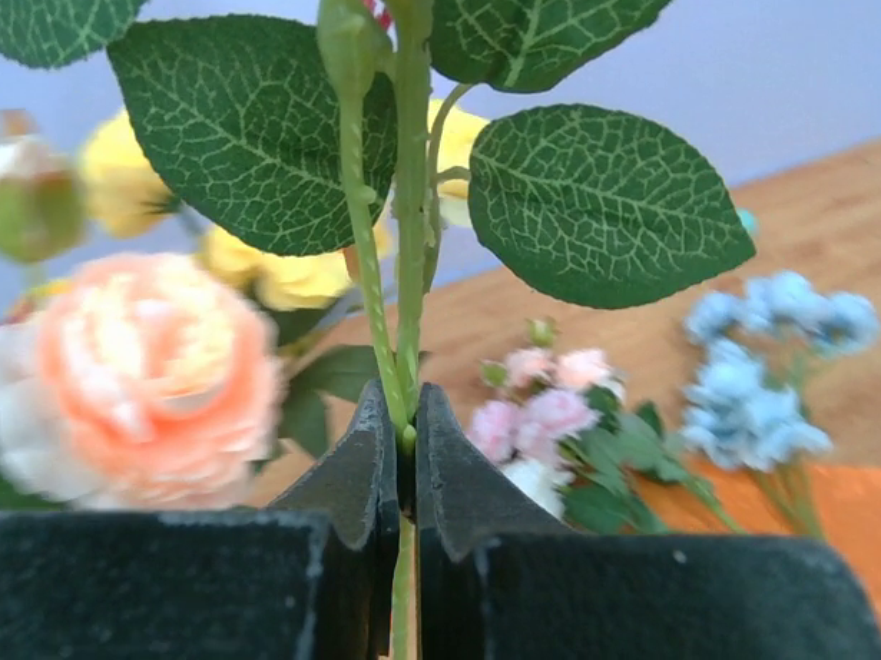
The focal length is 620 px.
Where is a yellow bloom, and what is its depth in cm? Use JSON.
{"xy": [128, 191], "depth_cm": 22.4}
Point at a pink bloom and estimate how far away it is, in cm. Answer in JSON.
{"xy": [557, 415], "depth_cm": 52.2}
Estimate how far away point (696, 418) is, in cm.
56.4
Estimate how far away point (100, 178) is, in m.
0.221
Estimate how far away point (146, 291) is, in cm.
15.4
